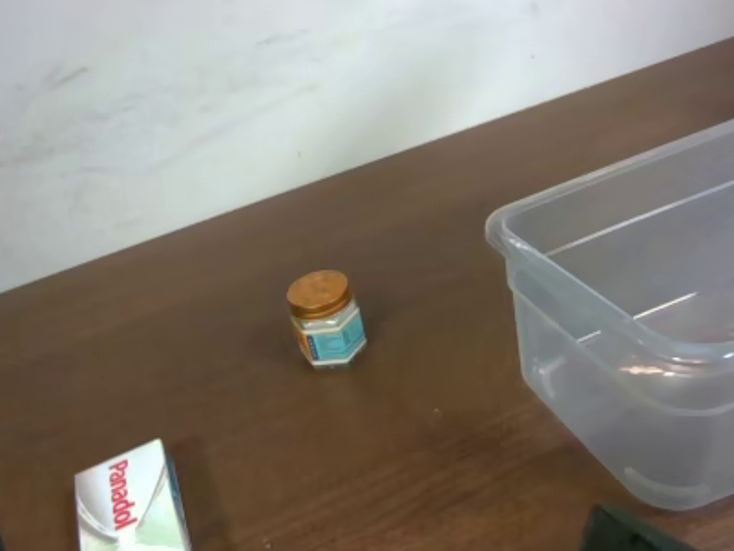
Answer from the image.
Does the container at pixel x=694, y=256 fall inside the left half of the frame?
No.

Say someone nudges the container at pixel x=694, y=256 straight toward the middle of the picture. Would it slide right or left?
Left.

